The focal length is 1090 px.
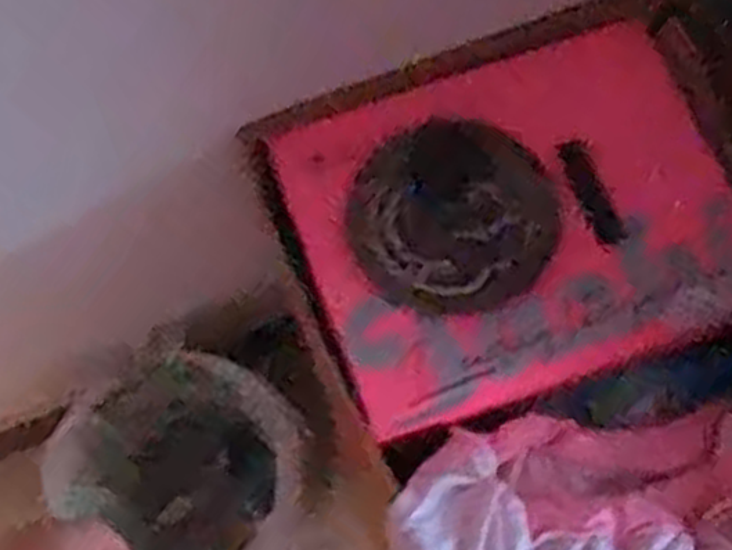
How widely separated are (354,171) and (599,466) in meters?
0.270

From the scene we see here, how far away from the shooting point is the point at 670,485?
0.756 m

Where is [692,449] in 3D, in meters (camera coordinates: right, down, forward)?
(0.236, 0.126, 0.770)

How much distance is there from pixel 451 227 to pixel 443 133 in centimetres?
7.2

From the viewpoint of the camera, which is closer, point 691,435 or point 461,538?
point 461,538

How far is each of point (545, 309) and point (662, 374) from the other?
12.9cm

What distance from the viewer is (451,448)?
0.749 metres

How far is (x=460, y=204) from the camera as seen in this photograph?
0.762m

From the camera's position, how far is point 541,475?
755 millimetres

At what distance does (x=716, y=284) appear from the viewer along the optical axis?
740 mm

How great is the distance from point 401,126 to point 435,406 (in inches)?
8.01

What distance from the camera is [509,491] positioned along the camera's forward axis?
0.716m

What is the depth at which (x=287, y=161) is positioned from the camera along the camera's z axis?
0.764 meters

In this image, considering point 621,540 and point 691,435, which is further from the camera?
point 691,435

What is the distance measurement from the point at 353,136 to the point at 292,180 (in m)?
0.055

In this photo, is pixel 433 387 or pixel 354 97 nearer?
pixel 433 387

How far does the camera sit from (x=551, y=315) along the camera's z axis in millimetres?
723

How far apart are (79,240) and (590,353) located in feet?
2.094

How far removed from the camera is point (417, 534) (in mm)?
666

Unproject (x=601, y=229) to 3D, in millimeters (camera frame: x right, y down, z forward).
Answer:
(162, -32, 743)

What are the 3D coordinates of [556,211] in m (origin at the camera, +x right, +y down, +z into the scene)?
(0.132, -0.044, 0.750)
